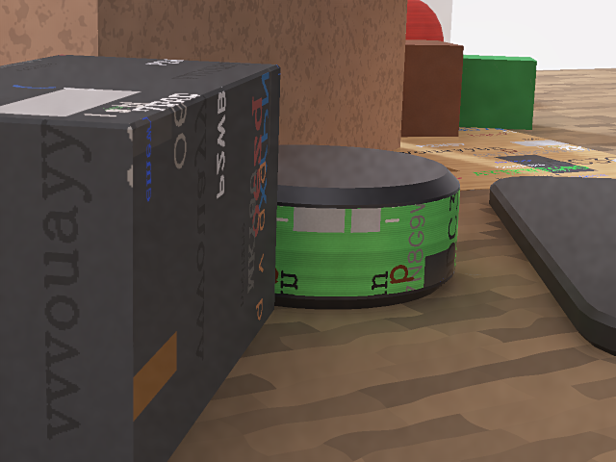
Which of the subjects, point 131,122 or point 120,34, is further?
point 120,34

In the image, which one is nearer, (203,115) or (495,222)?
(203,115)

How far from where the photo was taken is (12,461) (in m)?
0.207

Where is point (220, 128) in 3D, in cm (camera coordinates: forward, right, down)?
(24.9, -1.9, -2.2)

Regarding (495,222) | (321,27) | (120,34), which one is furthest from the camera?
(321,27)

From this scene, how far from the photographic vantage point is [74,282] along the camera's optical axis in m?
0.197

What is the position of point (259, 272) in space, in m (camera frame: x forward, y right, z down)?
(0.301, -0.013, 0.011)

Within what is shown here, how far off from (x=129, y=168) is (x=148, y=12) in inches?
7.24

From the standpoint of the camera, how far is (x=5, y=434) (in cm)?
20.6

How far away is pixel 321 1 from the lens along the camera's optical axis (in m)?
0.498

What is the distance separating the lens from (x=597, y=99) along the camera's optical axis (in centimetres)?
89.5

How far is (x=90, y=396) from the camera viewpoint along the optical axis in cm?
20.1

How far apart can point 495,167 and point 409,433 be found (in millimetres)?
343

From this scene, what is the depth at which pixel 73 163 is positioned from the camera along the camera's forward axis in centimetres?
19.3

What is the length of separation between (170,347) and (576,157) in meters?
0.429

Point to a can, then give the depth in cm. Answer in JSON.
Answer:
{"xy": [362, 227], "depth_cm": 32.1}

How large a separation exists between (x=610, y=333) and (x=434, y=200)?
0.065 meters

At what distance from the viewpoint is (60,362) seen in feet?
0.659
